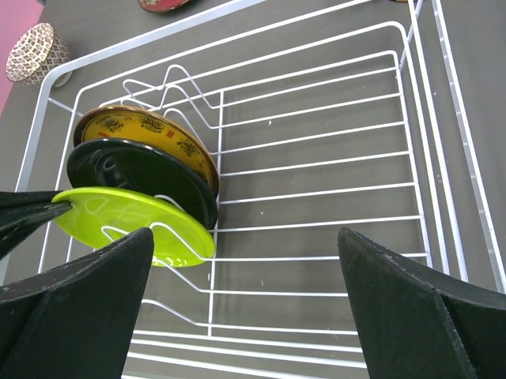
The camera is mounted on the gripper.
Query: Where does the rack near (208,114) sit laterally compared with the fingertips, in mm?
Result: Just about 52 millimeters left.
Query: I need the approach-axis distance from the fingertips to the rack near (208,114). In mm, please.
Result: About 249 millimeters, forward only.
